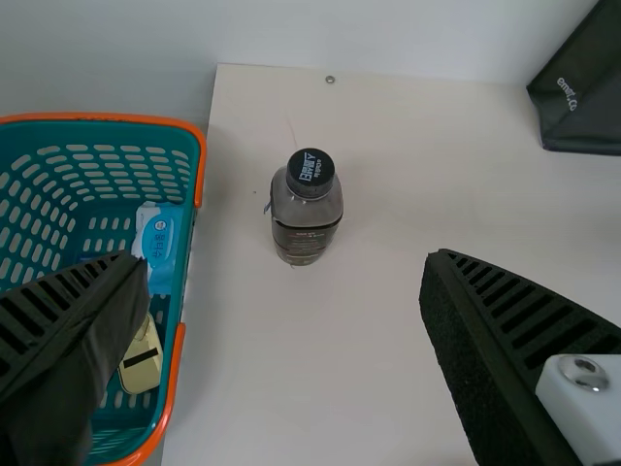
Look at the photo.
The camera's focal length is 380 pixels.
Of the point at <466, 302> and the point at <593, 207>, the point at <466, 302> is higher.
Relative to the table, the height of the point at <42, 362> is 351 mm.
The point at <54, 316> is 341 mm above the table.
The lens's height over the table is 430 mm.
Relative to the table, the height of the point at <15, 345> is 348 mm.
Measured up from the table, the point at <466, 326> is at 347 mm.
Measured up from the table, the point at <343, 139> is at 0 mm.
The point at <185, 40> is 39 mm above the table.
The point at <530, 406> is 362 mm above the table.
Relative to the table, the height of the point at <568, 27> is 103 mm.
